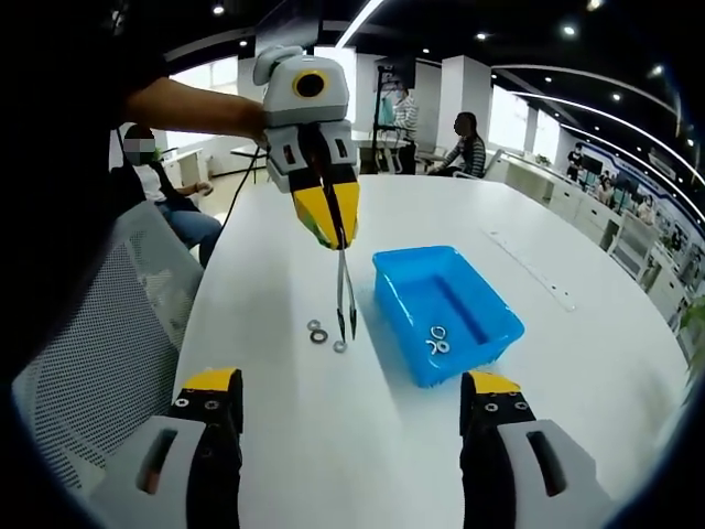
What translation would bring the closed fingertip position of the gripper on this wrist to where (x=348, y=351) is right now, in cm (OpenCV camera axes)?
(-1.0, 2.5, 11.0)

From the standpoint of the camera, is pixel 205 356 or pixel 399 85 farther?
pixel 399 85

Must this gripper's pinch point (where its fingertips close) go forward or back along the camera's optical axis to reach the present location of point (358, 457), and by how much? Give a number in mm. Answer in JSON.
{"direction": "forward", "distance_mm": 19}

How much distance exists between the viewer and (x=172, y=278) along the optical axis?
0.926 feet

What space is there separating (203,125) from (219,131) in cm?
2.6

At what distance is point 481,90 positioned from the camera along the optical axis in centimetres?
301.9

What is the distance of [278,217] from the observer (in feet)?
1.623

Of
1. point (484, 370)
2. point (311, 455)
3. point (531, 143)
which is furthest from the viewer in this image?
point (531, 143)

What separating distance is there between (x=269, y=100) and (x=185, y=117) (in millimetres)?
150

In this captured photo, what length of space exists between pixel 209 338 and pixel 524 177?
3.435 meters

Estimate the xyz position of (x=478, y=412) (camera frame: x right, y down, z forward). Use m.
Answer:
(0.047, 0.055, 0.067)

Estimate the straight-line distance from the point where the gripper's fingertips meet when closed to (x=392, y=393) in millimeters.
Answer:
95

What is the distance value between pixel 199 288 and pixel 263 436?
246 millimetres

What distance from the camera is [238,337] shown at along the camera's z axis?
238mm

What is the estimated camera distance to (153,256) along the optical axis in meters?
0.251

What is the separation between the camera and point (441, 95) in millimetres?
3218

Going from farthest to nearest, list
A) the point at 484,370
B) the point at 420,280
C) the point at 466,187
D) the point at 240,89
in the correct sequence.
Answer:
the point at 240,89
the point at 466,187
the point at 420,280
the point at 484,370

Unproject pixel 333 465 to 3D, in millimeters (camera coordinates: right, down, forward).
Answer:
(-17, 159, 138)

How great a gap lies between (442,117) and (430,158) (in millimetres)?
1213

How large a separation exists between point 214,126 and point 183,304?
263 millimetres

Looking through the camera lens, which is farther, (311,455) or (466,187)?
(466,187)

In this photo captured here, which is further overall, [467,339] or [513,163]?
[513,163]

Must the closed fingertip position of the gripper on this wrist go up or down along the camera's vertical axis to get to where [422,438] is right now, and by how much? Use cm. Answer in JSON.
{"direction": "down", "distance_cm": 8.6}

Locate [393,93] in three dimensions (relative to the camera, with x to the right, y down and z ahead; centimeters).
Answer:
(33.3, -147.2, 151.7)

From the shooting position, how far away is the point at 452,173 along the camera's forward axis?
200.8 cm

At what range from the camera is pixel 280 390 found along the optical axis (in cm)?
19.3

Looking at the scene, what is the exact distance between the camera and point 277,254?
14.87 inches
